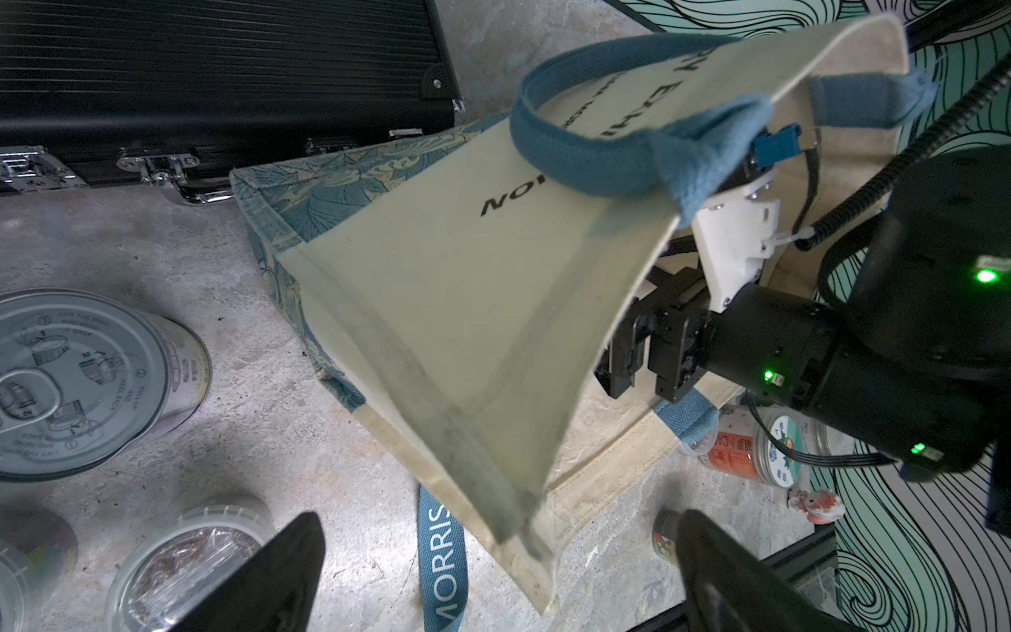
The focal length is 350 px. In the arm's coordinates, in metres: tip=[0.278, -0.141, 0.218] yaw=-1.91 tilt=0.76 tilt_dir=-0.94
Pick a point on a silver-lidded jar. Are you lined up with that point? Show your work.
Silver-lidded jar: pixel (103, 367)
Spot straight below the gripper: (373, 424)
Offset right in the image ≈ -0.127 m
Offset up in the image ≈ 0.039 m
Image right, in the arm's axes = (cos(yaw), sin(yaw)) = (cos(-1.91), sin(-1.91)) = (-0.333, -0.943)
Image up, in the arm's axes = (-sin(yaw), cos(yaw)) = (0.943, -0.333)
Move = offset right * image right + offset up * image up = -0.127 * (-0.333, -0.943) + 0.039 * (0.943, -0.333) = (0.079, 0.107) m
New position = tip + move = (0.278, -0.141) + (0.079, 0.107) = (0.357, -0.034) m
Length of the move = sqrt(0.079^2 + 0.107^2) = 0.133 m
Lined up (within 0.02 m)? 0.133 >= 0.02, so no
